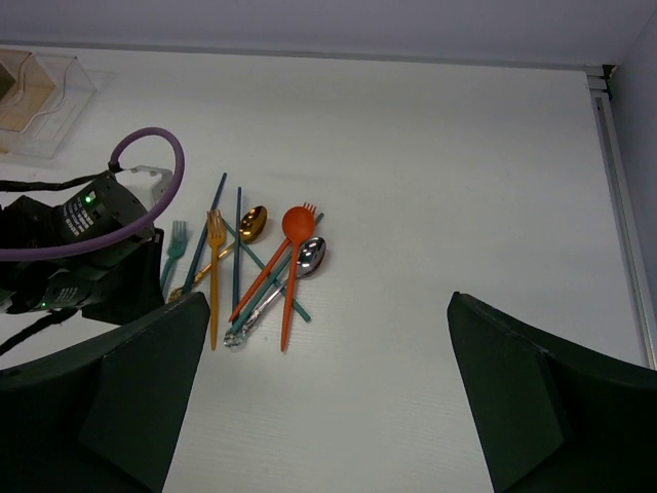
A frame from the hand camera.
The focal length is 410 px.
### Are my finger tips less than 6.5 in off from the orange spoon at <300, 218>?
no

### Is the fingertip distance to the silver spoon at <311, 254> shorter than 30 in?
yes

### how far in front of the tool tip is the gold spoon at <252, 225>, along the approach
Measure in inches.
Roughly 10.5 in.

### The gold spoon at <252, 225>, left or right of the fingertips, and how much in inches?
Should be 3.6 in left.

